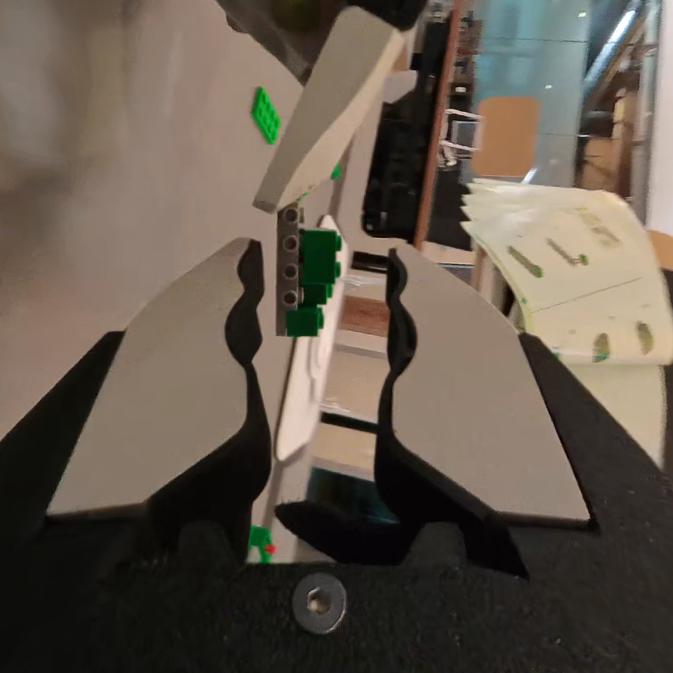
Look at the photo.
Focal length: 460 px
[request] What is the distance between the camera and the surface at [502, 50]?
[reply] Estimated at 161.4 inches.
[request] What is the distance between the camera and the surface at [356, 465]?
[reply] Estimated at 154.0 inches.
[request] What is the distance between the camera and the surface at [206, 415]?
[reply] Estimated at 3.0 inches.
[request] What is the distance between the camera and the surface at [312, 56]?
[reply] Estimated at 4.2 inches.
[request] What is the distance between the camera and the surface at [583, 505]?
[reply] Estimated at 2.6 inches.
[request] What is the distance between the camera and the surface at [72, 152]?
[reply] Estimated at 4.8 inches.
